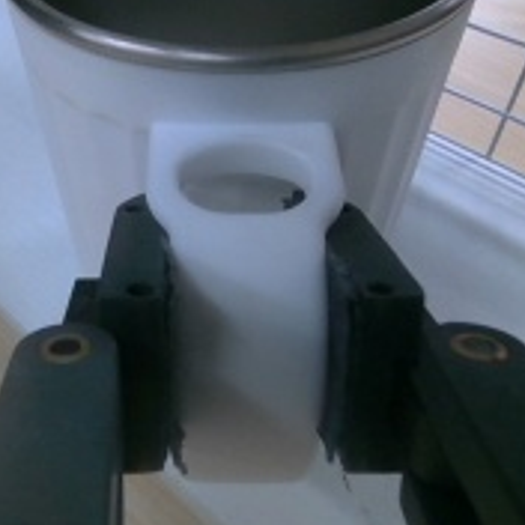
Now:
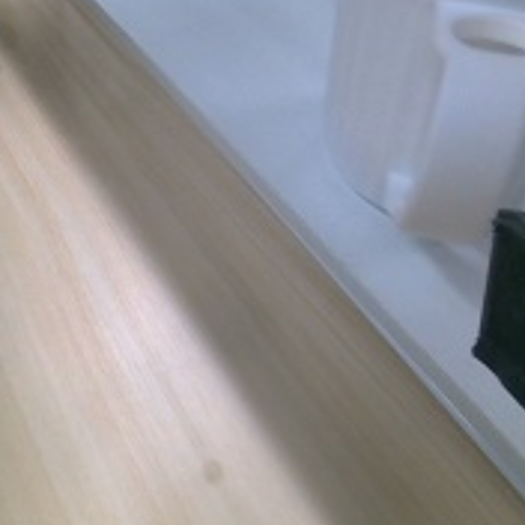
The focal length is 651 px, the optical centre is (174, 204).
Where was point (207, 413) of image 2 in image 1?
out of view
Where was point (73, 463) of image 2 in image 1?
out of view
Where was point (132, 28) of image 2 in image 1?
out of view
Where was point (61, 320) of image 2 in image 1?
out of view
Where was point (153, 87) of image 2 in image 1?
out of view
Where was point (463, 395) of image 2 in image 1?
out of view
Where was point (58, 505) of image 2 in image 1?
out of view
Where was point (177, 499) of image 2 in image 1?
out of view
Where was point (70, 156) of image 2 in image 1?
out of view
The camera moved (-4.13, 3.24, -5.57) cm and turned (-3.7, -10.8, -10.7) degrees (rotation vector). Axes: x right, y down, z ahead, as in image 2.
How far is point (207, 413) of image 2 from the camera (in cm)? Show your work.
In image 1: out of view, so can't triangulate
Depth by eye ≈ 20.2 cm
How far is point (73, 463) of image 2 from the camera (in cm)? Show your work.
In image 1: out of view, so can't triangulate
Depth by eye ≈ 19.4 cm
